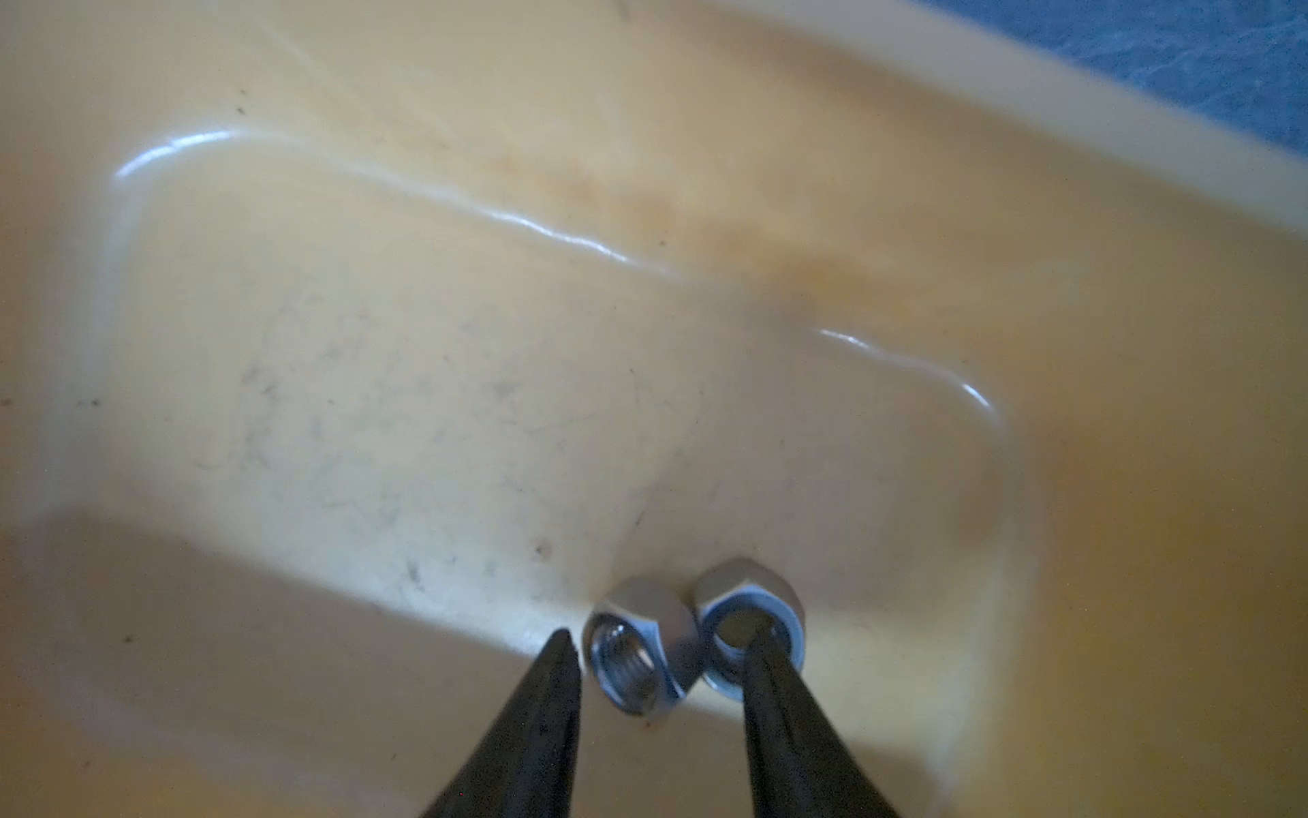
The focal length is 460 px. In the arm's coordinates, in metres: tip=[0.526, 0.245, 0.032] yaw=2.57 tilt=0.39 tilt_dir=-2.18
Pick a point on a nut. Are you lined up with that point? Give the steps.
Nut: at (746, 600)
Spot straight below the gripper: (659, 660)
Offset right in the image: about 0.019 m
Offset up in the image: about 0.010 m
Image right, in the arm's axes = (cos(yaw), sin(yaw)) = (cos(2.57), sin(2.57)) = (-0.841, 0.541)
Image up, in the arm's axes = (-sin(yaw), cos(yaw)) = (-0.541, -0.841)
Move = offset right * image right + offset up * image up = 0.019 * (-0.841, 0.541) + 0.010 * (-0.541, -0.841) = (-0.021, 0.002) m
Goal = tip + move = (0.526, 0.245) + (-0.021, 0.002) = (0.505, 0.247) m
Length of the move = sqrt((-0.021)^2 + 0.002^2) = 0.021 m
Lined up (within 0.02 m)? 0.021 >= 0.02, so no
